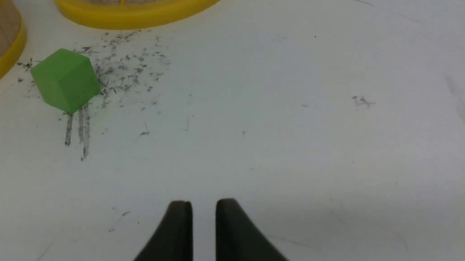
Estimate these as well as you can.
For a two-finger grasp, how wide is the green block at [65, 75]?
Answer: 48 mm.
